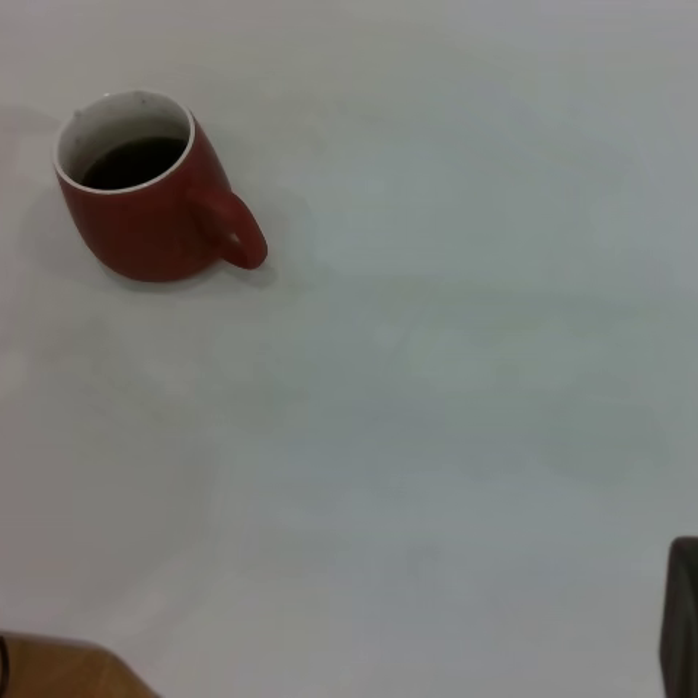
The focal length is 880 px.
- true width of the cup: 10 centimetres
